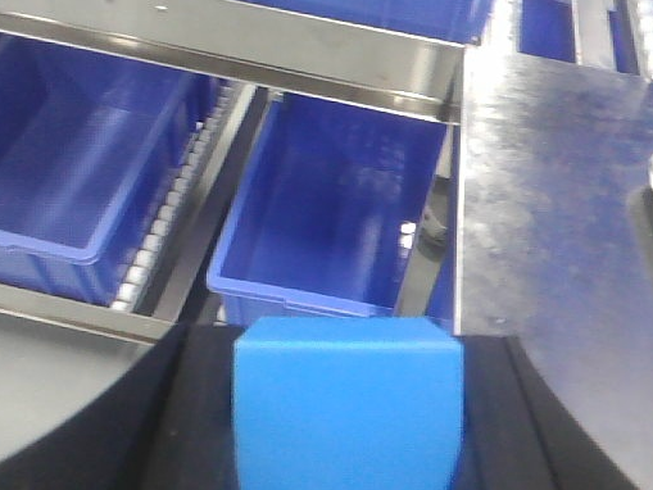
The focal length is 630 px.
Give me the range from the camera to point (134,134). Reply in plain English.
About 1.255m from the camera.
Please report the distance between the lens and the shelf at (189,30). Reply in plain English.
About 0.648m from the camera.
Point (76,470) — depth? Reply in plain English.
Estimated at 0.074m.
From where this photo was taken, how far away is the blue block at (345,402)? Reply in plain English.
Estimated at 0.091m.
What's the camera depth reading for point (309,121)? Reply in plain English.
I'd estimate 1.251m.
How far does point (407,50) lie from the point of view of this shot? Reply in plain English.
0.626m from the camera.
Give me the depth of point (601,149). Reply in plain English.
Somewhere near 0.495m.
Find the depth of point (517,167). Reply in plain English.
About 0.467m from the camera.
